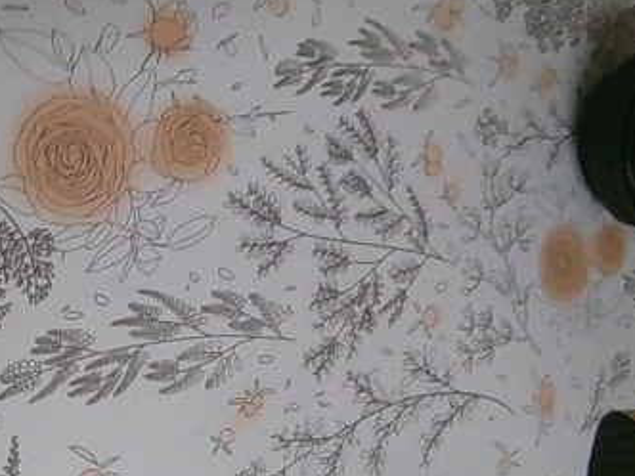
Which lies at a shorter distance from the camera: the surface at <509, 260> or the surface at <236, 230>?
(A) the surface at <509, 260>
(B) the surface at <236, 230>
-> (B)
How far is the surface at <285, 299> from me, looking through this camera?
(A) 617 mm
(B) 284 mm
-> (B)
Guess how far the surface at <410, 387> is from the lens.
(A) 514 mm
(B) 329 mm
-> (B)
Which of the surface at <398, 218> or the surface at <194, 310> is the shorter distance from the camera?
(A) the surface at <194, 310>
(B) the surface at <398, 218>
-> (A)
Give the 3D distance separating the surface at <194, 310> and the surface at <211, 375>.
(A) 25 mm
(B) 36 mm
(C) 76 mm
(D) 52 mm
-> (A)
